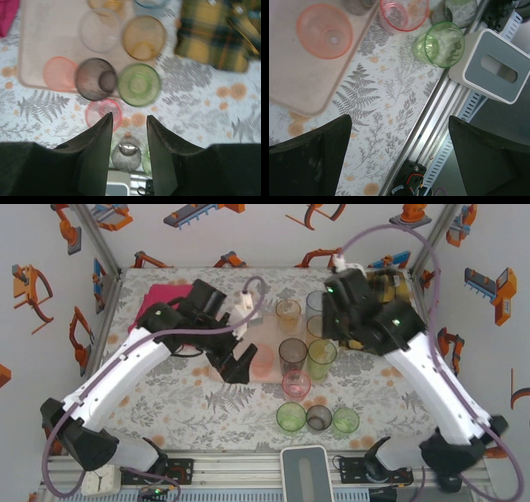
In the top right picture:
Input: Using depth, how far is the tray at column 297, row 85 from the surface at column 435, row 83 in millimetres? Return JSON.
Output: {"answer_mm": 311}
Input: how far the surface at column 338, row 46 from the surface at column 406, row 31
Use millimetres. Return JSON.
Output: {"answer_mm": 147}
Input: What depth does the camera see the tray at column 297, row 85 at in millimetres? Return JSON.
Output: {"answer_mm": 325}
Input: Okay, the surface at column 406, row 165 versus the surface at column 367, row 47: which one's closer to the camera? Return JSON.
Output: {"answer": "surface at column 367, row 47"}
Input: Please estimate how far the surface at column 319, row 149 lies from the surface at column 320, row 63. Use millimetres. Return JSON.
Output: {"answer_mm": 281}
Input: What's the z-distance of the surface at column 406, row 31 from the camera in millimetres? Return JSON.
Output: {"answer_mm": 271}
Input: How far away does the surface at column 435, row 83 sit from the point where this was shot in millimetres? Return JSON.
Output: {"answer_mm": 405}
